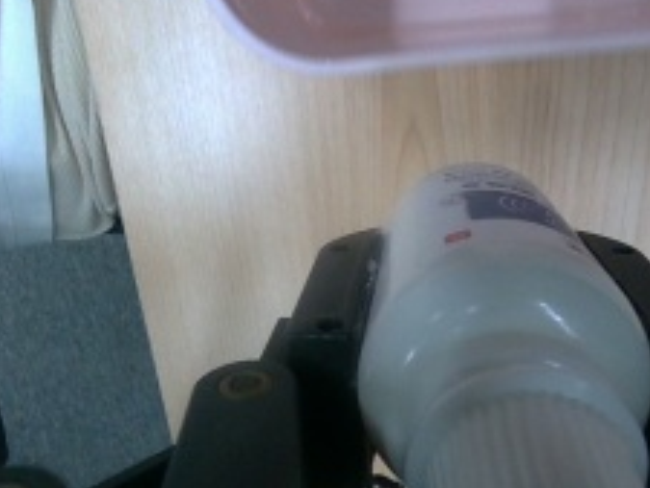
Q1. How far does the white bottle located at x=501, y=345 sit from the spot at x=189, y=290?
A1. about 23.9 cm

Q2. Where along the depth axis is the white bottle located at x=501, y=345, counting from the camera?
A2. about 6.6 cm

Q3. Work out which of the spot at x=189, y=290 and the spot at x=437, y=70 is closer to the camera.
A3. the spot at x=437, y=70

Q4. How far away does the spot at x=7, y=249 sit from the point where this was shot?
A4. about 38.4 cm

